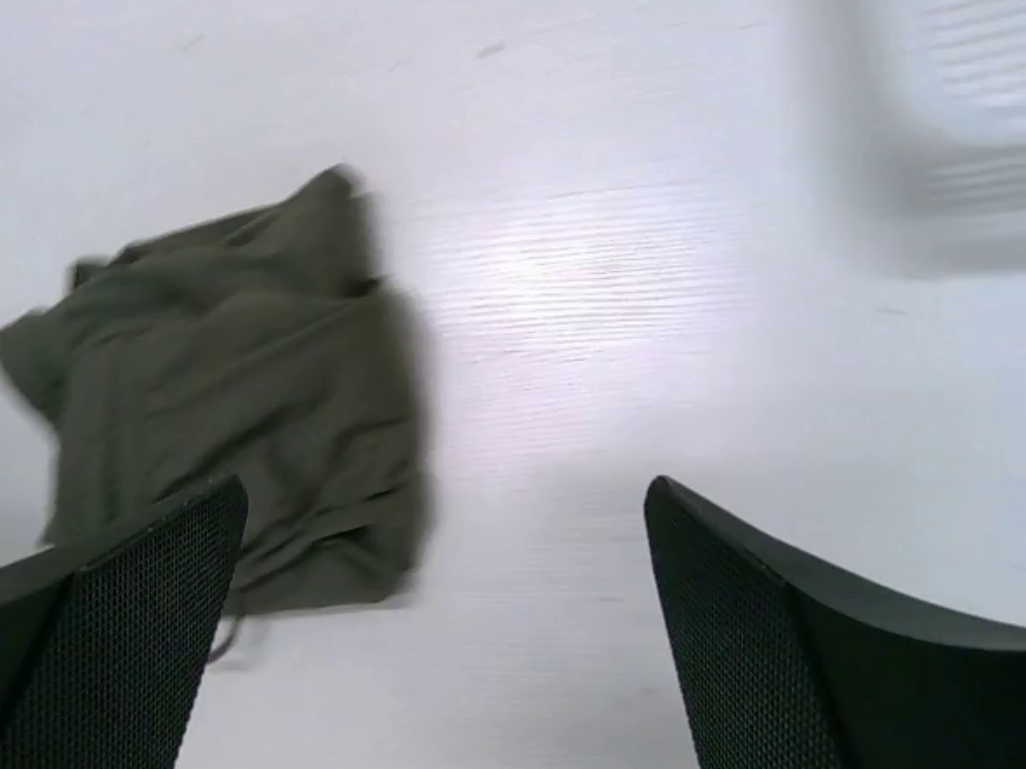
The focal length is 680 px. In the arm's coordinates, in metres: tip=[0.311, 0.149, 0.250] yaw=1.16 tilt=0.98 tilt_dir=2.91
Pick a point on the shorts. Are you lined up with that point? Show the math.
Shorts: at (228, 433)
Where the gripper would land if it went straight down: (569, 476)
Offset right in the picture ≈ -0.179 m
Offset up in the picture ≈ 0.021 m
Picture right, in the arm's axes = (cos(yaw), sin(yaw)) = (cos(1.16), sin(1.16)) = (0.399, 0.917)
Picture up, in the arm's axes = (-sin(yaw), cos(yaw)) = (-0.917, 0.399)
Move = offset right · picture right + offset up · picture up = -0.179 · (0.399, 0.917) + 0.021 · (-0.917, 0.399) = (-0.091, -0.156) m
Goal = tip + move = (0.311, 0.149) + (-0.091, -0.156) = (0.220, -0.007) m
Length of the move = √((-0.091)² + (-0.156)²) = 0.181 m
Lined up (within 0.02 m)? 0.181 ≥ 0.02, so no
